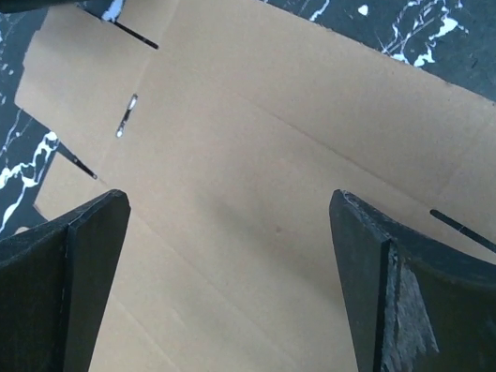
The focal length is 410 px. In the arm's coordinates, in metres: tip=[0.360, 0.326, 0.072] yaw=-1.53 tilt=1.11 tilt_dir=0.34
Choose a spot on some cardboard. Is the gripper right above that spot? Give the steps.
Cardboard: pixel (280, 116)
Going straight down, the gripper lands at: (287, 202)
Offset right in the image ≈ -0.002 m
Offset up in the image ≈ 0.041 m
Image right, in the arm's axes = (cos(yaw), sin(yaw)) = (cos(-1.53), sin(-1.53)) = (0.041, -0.999)
Image up, in the arm's axes = (-sin(yaw), cos(yaw)) = (0.999, 0.041)
Move = offset right × image right + offset up × image up = -0.002 × (0.041, -0.999) + 0.041 × (0.999, 0.041) = (0.041, 0.004) m
Target = tip + move = (0.360, 0.326) + (0.041, 0.004) = (0.401, 0.330) m
Distance to move = √(0.041² + 0.004²) = 0.041 m
Lined up (within 0.02 m)? 0.041 ≥ 0.02, so no
